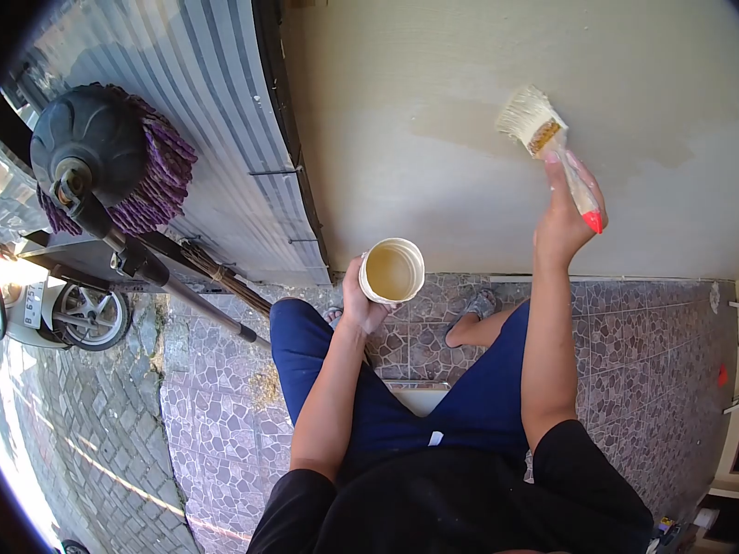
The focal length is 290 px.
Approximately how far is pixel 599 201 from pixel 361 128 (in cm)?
30.1

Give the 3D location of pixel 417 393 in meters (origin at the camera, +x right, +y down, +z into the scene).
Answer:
(0.094, 0.237, 0.538)

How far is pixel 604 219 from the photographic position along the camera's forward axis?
0.235m

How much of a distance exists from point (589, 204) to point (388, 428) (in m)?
0.452

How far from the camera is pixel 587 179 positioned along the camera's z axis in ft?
0.749

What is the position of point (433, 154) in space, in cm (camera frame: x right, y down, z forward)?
(8.9, -17.6, 37.3)

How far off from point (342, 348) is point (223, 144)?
343mm

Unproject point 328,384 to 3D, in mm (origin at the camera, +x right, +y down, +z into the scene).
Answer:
(-67, 169, 425)

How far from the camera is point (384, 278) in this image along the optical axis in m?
0.472

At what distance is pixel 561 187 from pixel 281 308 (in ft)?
1.606

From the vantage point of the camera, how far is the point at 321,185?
47.5 cm

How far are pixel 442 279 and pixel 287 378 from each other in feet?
2.432

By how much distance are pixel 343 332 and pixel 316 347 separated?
0.182ft

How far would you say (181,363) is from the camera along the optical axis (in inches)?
38.33

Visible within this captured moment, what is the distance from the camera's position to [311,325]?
489 millimetres

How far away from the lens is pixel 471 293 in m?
1.030

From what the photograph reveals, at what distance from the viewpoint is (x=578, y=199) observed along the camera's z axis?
246mm

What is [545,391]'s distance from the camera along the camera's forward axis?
313 millimetres
